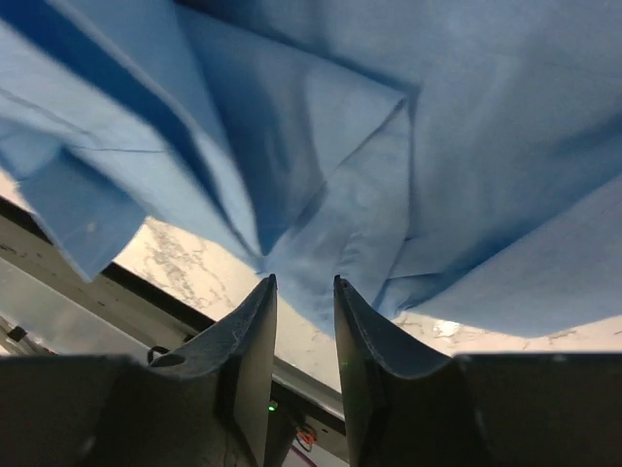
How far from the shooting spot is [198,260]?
24.6cm

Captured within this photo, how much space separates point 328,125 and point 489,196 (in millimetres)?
59

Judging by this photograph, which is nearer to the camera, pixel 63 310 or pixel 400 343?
pixel 400 343

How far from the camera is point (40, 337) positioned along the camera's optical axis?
0.736 metres

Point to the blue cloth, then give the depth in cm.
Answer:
(437, 146), 12.3 cm

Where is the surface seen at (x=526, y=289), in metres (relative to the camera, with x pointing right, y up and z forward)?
(0.080, -0.020, 0.139)

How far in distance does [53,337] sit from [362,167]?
2.426ft

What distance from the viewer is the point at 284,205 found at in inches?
6.74

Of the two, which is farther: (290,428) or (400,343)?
(290,428)

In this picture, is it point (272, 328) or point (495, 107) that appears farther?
point (272, 328)

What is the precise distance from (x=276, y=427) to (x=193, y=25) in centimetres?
30.3

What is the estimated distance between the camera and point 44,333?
0.691 metres

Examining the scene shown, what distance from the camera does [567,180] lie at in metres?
0.112

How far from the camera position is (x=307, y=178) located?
156mm

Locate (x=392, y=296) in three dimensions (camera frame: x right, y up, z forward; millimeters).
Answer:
(38, -28, 175)

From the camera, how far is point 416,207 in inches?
5.68

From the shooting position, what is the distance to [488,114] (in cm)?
10.9

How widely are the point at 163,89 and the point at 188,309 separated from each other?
24.4 cm
